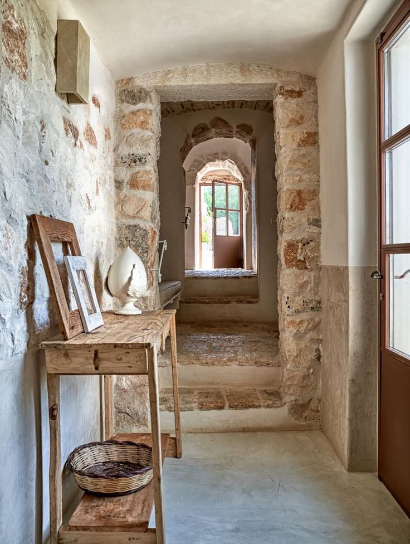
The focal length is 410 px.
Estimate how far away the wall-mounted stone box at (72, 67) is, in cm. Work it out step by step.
Edge pixels: (73, 19), (71, 104)
Physical size: about 34.0 cm
Apparent size = sqrt((73 - 71)^2 + (104 - 19)^2) = 85 px
Depth = focal length * physical size / apparent size = 410 * 34.0 / 85 = 164.0 cm
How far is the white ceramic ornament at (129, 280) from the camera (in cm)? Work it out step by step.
Edge pixels: (128, 246), (128, 315)
Physical size: about 32.9 cm
Apparent size = 315 - 246 = 69 px
Depth = focal length * physical size / apparent size = 410 * 32.9 / 69 = 195.5 cm
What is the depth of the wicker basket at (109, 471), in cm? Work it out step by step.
Edge pixels: (66, 467), (152, 467)
Physical size: about 35.9 cm
Apparent size = 152 - 66 = 86 px
Depth = focal length * physical size / apparent size = 410 * 35.9 / 86 = 171.2 cm
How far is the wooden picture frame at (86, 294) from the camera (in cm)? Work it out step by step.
Edge pixels: (72, 255), (94, 330)
Physical size: about 29.9 cm
Apparent size = sqrt((94 - 72)^2 + (330 - 255)^2) = 78 px
Depth = focal length * physical size / apparent size = 410 * 29.9 / 78 = 157.2 cm
